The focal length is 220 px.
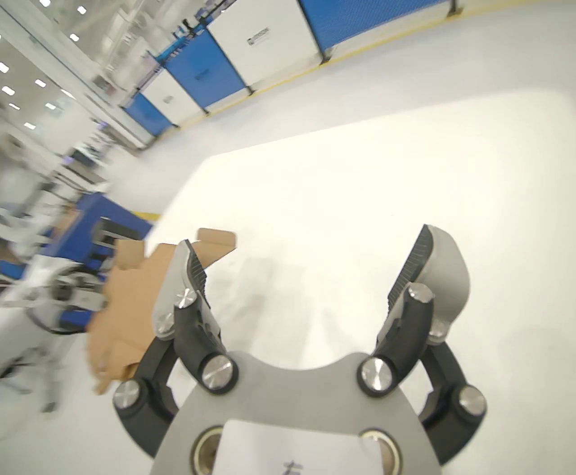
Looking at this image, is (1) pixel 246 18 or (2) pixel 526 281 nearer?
(2) pixel 526 281

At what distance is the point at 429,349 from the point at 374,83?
245.3 cm

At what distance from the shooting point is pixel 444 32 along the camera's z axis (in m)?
1.881

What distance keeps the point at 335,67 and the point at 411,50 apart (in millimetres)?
931

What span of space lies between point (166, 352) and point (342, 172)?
402 mm

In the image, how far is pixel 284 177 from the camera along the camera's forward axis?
503 mm

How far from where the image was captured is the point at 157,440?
54 millimetres

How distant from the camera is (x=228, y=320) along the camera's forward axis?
0.361m

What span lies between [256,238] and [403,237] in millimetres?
266

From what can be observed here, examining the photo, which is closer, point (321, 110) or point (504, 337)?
point (504, 337)

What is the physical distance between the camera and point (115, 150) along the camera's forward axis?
507.6cm

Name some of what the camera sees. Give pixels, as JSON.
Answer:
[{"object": "carton", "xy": [130, 288]}]

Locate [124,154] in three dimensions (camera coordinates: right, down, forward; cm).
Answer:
(-435.5, -191.0, 523.8)

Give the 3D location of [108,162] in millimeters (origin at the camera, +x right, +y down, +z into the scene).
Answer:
(-4561, -1635, 4946)

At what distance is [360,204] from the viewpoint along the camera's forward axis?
0.358 meters

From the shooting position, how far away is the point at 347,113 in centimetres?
190.2

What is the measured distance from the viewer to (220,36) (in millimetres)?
3191

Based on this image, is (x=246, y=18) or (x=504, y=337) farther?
(x=246, y=18)
